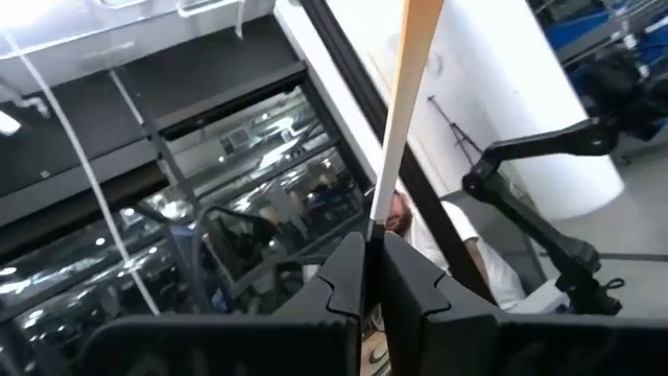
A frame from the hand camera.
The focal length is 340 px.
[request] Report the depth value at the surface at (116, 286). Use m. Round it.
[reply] 2.9 m.
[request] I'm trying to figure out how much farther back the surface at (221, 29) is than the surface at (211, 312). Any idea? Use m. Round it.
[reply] 2.4 m.
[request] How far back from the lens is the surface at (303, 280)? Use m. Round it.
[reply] 0.3 m.
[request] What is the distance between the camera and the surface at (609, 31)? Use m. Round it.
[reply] 3.0 m.
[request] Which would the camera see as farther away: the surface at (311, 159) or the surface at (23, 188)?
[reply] The surface at (311, 159).
